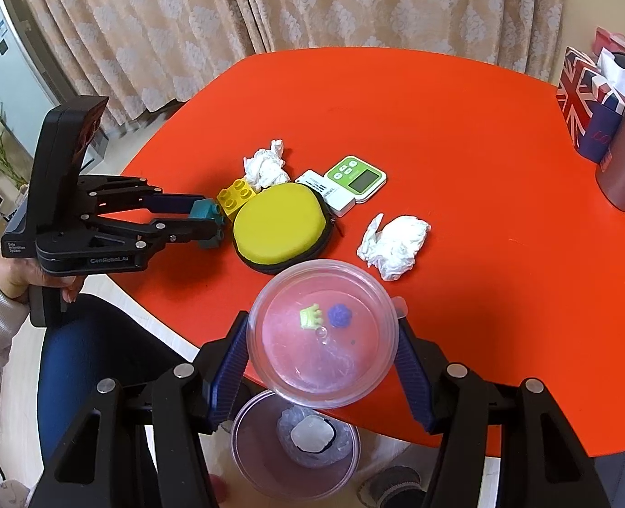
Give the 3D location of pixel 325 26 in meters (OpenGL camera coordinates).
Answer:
(0.048, 0.931, -0.866)

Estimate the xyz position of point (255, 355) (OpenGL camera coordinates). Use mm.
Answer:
(-23, -41, -106)

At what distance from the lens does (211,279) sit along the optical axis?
0.224m

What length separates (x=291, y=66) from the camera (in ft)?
1.349

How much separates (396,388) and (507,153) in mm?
249

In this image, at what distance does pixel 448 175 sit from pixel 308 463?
1.914 ft

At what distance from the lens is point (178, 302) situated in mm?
220

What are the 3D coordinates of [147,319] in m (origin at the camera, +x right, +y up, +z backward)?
(-0.556, -0.222, -0.806)

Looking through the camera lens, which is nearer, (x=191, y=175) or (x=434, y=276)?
(x=434, y=276)

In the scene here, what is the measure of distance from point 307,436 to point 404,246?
500 mm

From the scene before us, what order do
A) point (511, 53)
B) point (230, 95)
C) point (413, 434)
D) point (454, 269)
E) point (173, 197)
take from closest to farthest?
point (413, 434) → point (454, 269) → point (173, 197) → point (230, 95) → point (511, 53)

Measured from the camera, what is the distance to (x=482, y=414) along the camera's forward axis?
0.054m

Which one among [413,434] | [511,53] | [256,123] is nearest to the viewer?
[413,434]

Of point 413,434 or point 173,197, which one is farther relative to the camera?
point 173,197

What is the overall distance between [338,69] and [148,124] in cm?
182.8

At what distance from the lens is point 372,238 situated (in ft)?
0.623

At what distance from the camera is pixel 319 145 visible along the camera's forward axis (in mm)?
278

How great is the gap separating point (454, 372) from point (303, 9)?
121.7cm

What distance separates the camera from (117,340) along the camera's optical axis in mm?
279

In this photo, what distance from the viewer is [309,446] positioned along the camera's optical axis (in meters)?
0.477

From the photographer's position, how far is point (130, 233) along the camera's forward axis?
0.537 feet

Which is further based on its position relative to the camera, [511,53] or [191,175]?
[511,53]

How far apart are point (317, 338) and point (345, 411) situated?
8.3 centimetres
